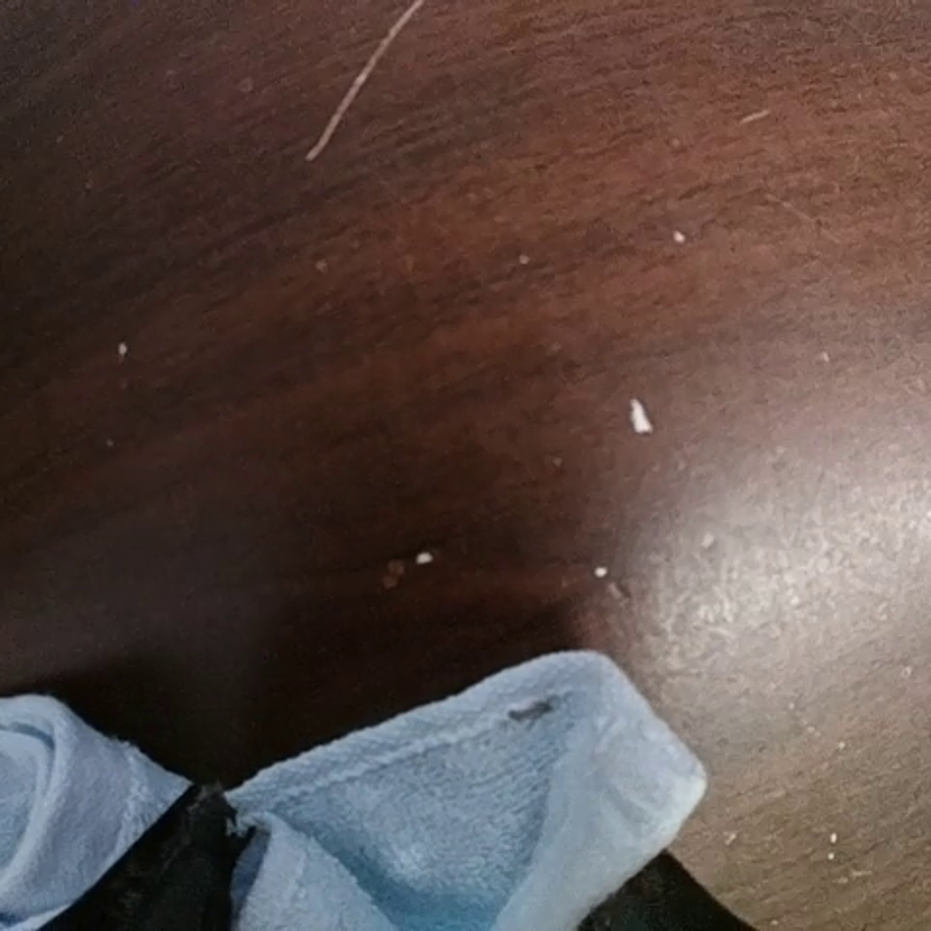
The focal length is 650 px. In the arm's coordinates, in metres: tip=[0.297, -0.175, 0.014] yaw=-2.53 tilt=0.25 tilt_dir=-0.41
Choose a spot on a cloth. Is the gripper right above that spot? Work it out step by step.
Cloth: at (495, 809)
Going straight down, the gripper lands at: (395, 822)
Error right in the image ≈ 0.015 m
Error up in the image ≈ 0.008 m
Image right, in the arm's axes = (cos(yaw), sin(yaw)) = (cos(-2.53), sin(-2.53)) = (-0.819, -0.574)
Image up, in the arm's axes = (-sin(yaw), cos(yaw)) = (0.574, -0.819)
Move = error right * image right + error up * image up = 0.015 * (-0.819, -0.574) + 0.008 * (0.574, -0.819) = (-0.008, -0.015) m
New position = tip + move = (0.297, -0.175) + (-0.008, -0.015) = (0.289, -0.190) m
Length of the move = sqrt((-0.008)^2 + (-0.015)^2) = 0.017 m
Lined up (within 0.02 m)? 0.017 < 0.02, so yes
